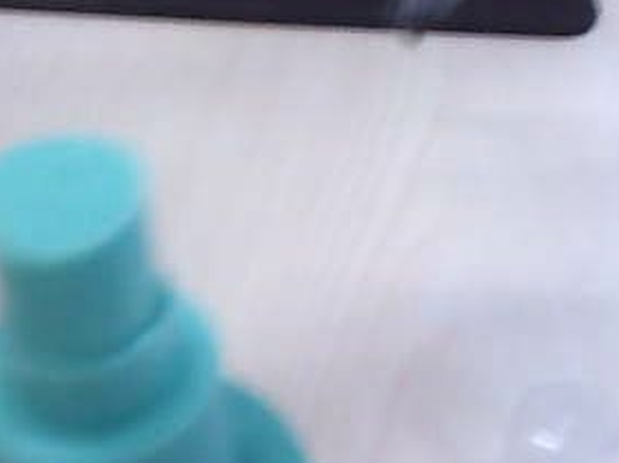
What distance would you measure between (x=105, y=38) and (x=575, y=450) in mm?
199

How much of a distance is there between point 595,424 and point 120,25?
0.201 m

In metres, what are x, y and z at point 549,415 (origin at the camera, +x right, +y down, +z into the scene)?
(0.049, 0.038, 0.209)

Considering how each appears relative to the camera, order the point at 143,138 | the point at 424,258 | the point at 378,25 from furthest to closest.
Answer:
the point at 378,25, the point at 143,138, the point at 424,258

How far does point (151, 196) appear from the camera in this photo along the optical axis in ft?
0.861

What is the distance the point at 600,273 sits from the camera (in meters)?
0.242

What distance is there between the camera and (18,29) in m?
0.327

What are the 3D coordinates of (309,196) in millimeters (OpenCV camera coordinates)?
(0, -9, 263)

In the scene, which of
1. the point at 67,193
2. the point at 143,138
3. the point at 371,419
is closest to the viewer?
the point at 67,193

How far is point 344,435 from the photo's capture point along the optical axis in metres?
0.204

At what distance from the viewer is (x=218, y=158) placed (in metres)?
0.275

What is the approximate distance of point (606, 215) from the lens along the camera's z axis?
0.258 meters

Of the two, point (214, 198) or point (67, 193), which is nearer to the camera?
point (67, 193)

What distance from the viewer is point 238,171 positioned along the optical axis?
271 mm

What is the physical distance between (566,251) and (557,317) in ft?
0.078

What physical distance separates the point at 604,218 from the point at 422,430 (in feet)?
0.280

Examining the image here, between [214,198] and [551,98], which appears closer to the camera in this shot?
[214,198]

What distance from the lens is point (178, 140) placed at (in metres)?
0.281

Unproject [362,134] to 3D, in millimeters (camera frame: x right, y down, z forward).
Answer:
(15, -27, 285)

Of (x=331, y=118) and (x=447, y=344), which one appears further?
(x=331, y=118)

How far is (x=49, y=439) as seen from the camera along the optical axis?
9.1 centimetres

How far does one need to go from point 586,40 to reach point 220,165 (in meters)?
0.128
